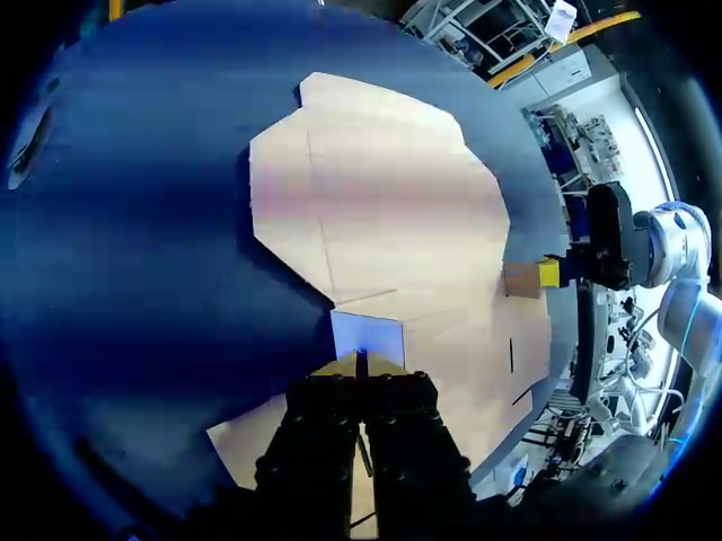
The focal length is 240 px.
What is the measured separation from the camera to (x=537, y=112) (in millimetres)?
2653

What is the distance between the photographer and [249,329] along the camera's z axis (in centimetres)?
10.5

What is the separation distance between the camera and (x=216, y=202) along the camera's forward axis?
4.14 inches

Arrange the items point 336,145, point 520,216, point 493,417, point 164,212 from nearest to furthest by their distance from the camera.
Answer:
point 164,212, point 336,145, point 493,417, point 520,216

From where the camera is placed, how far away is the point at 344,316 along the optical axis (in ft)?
0.418

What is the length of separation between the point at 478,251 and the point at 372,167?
122 mm

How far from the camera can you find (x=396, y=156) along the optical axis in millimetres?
168

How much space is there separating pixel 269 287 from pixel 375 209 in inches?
3.20

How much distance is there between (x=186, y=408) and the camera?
7.9cm

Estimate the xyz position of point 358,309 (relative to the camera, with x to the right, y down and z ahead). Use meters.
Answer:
(-0.003, 0.025, 0.133)

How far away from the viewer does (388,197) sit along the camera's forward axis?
0.157 m

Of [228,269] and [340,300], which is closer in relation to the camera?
[228,269]

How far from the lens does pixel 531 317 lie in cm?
23.7

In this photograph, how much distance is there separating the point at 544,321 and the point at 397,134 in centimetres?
27.8

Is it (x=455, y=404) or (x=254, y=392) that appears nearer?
(x=254, y=392)

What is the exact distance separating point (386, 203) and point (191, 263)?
4.85 inches

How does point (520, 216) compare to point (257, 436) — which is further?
point (520, 216)

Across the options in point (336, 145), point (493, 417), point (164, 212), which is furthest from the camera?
point (493, 417)

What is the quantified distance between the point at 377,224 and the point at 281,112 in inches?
4.03

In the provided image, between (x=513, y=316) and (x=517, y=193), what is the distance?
0.599 ft

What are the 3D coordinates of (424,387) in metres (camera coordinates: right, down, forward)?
(0.022, 0.043, 0.075)

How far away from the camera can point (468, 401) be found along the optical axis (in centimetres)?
16.9

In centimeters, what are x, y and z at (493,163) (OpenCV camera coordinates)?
(17.1, -13.2, 25.9)
